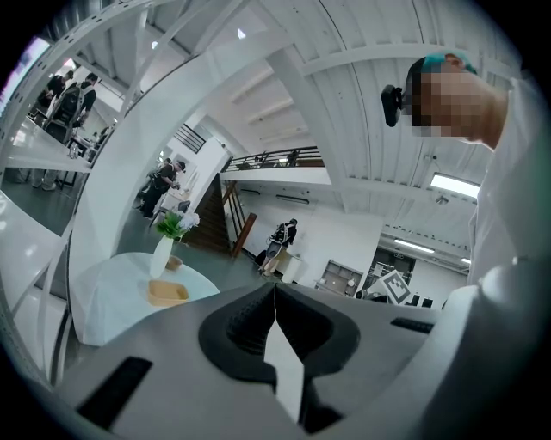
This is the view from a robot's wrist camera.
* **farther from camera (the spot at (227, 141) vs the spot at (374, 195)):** the spot at (227, 141)
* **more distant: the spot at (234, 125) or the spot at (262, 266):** the spot at (234, 125)
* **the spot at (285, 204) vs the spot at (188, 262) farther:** the spot at (285, 204)
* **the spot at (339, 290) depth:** 2.56 m
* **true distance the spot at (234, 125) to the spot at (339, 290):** 6.91 m
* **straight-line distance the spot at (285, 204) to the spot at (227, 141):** 3.96 m
